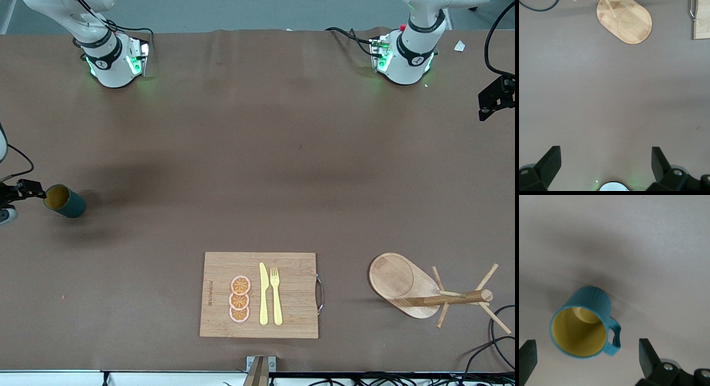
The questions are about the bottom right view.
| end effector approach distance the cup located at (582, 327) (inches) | 5.8 |
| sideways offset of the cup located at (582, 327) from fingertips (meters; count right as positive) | -0.018 |
